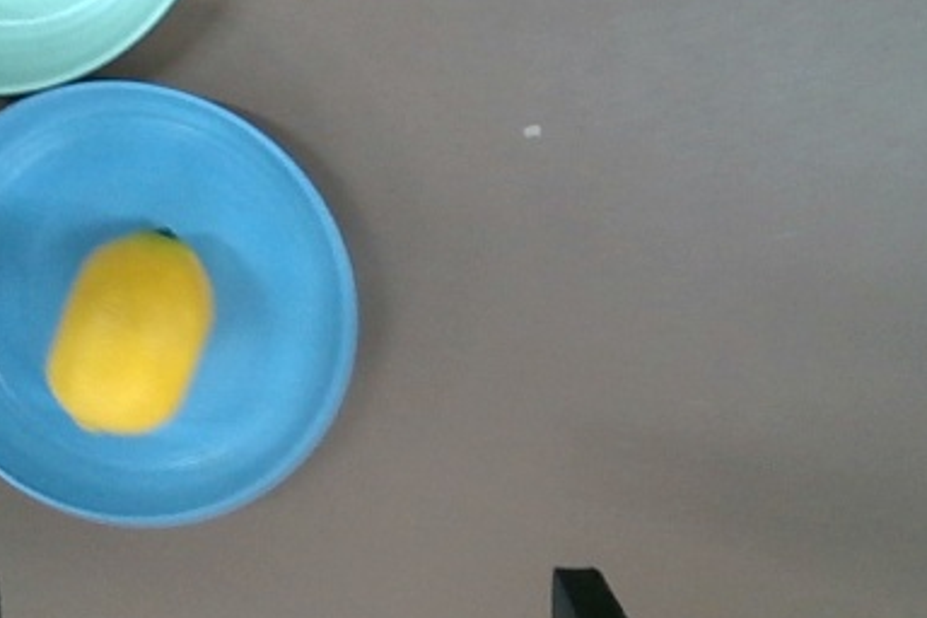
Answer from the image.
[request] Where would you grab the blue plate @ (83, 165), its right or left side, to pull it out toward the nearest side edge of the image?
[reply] left
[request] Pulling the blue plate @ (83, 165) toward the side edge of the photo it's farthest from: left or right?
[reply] right
